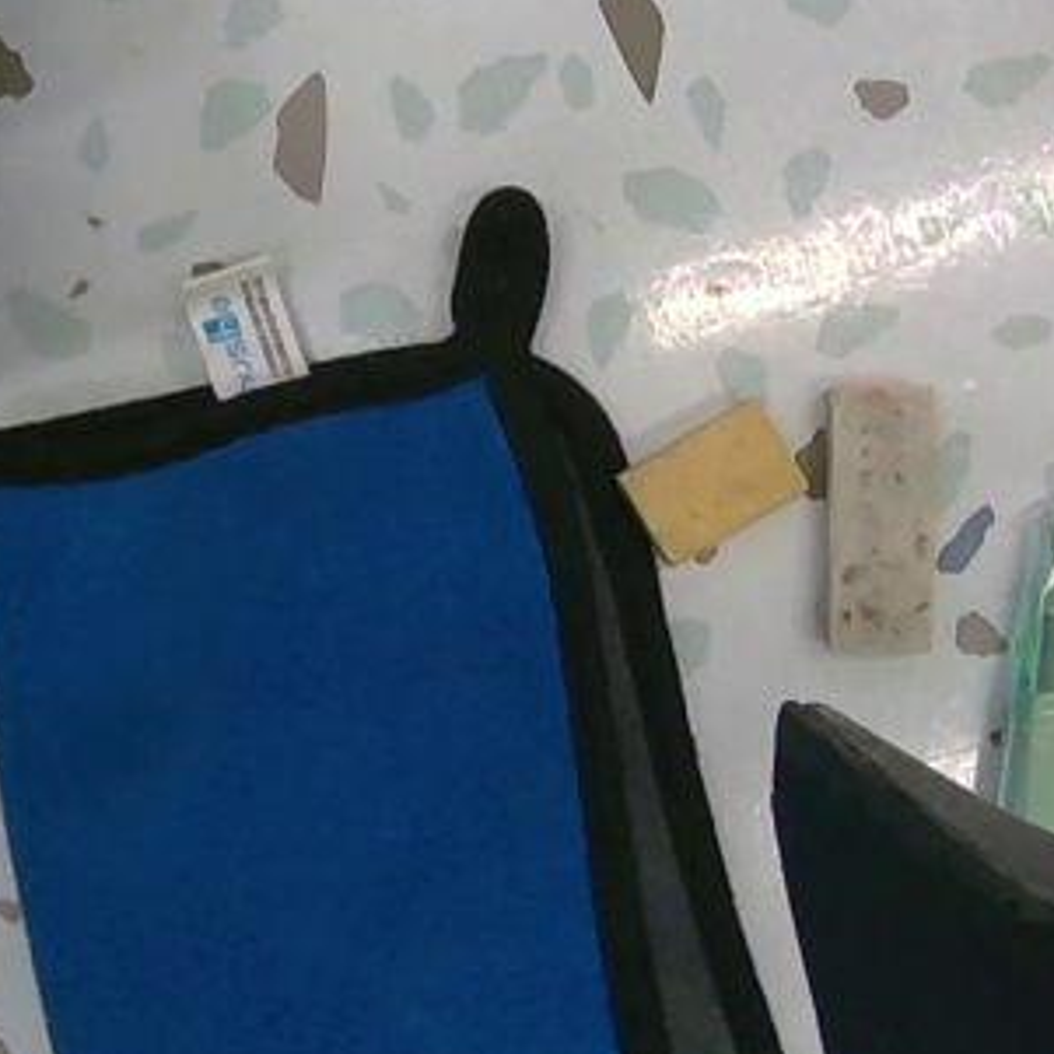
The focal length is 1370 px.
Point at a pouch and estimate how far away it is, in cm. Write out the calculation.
Position in the image: (320, 982)
Endpoints: (29, 930), (689, 756)
Size in pixels = √((689 - 29)² + (930 - 756)²) = 683 px
True size ≈ 14.6 cm
Depth = focal length × true size / size in pixels = 1370 × 14.6 / 683 = 29.3 cm
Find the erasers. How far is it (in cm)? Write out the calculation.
Position in the image: (705, 481)
Endpoints: (646, 525), (785, 444)
Size in pixels = √((785 - 646)² + (525 - 444)²) = 161 px
True size ≈ 3.3 cm
Depth = focal length × true size / size in pixels = 1370 × 3.3 / 161 = 28.1 cm
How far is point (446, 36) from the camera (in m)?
0.292
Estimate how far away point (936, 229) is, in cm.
28.1
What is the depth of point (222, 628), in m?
0.285
